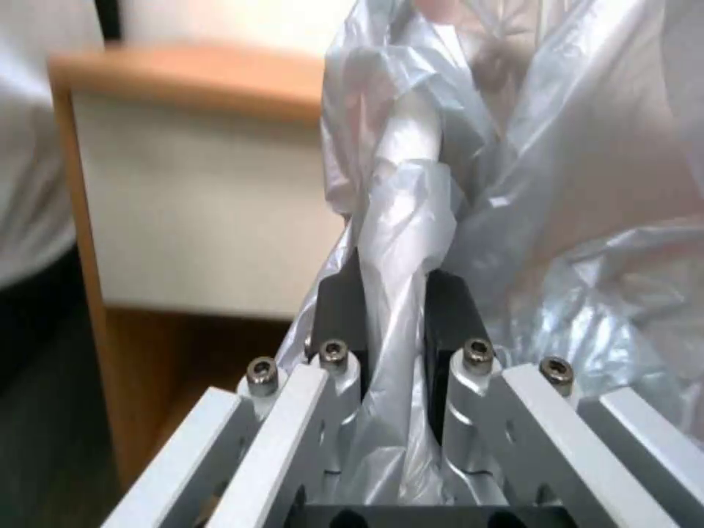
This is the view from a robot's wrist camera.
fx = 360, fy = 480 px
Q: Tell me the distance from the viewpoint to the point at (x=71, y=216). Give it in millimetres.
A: 380 mm
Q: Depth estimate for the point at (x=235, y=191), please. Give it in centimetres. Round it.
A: 30 cm
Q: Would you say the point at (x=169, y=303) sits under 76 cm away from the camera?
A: Yes
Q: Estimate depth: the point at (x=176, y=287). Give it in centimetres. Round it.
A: 33 cm
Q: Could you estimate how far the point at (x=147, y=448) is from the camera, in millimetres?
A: 456 mm
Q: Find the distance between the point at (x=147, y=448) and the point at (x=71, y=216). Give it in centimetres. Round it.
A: 23 cm
